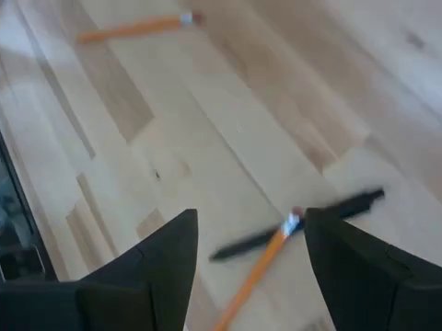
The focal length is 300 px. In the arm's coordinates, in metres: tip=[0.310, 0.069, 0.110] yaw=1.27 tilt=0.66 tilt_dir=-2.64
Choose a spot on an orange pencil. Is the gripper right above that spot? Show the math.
Orange pencil: pixel (255, 267)
Where the gripper would land: (321, 206)
Gap right in the picture ≈ -0.048 m
Gap up in the picture ≈ -0.047 m
Picture right, in the arm's axes = (cos(yaw), sin(yaw)) = (cos(1.27), sin(1.27)) = (0.296, 0.955)
Picture up, in the arm's axes = (-sin(yaw), cos(yaw)) = (-0.955, 0.296)
Move = gap right × picture right + gap up × picture up = -0.048 × (0.296, 0.955) + (-0.047) × (-0.955, 0.296) = (0.031, -0.060) m
Goal = tip + move = (0.310, 0.069) + (0.031, -0.060) = (0.341, 0.009) m
Distance to move = √(0.031² + (-0.060)²) = 0.068 m
Lined up (within 0.02 m)? 0.068 ≥ 0.02, so no
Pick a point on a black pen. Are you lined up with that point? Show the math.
Black pen: pixel (296, 229)
Where the gripper would land: (321, 206)
Gap right in the picture ≈ -0.017 m
Gap up in the picture ≈ -0.017 m
Picture right, in the arm's axes = (cos(yaw), sin(yaw)) = (cos(1.27), sin(1.27)) = (0.296, 0.955)
Picture up, in the arm's axes = (-sin(yaw), cos(yaw)) = (-0.955, 0.296)
Move = gap right × picture right + gap up × picture up = -0.017 × (0.296, 0.955) + (-0.017) × (-0.955, 0.296) = (0.011, -0.021) m
Goal = tip + move = (0.310, 0.069) + (0.011, -0.021) = (0.321, 0.048) m
Distance to move = √(0.011² + (-0.021)²) = 0.024 m
Lined up (within 0.02 m)? 0.024 ≥ 0.02, so no
